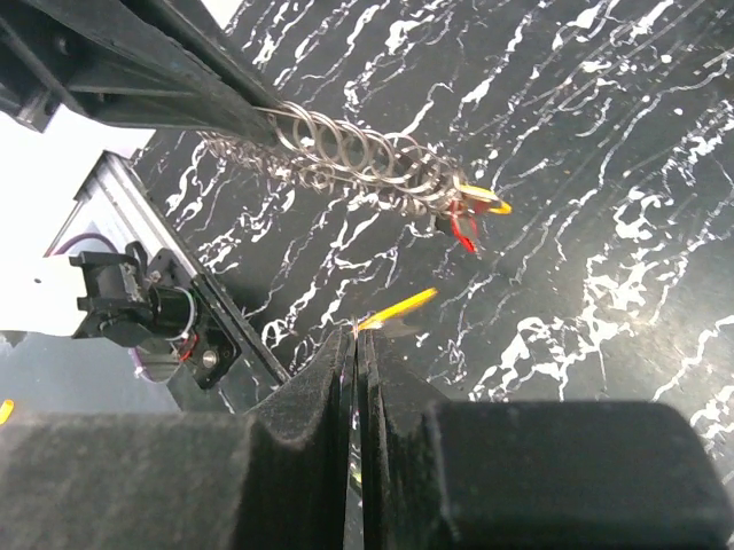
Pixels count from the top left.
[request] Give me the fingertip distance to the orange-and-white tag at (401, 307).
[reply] 28.8 cm
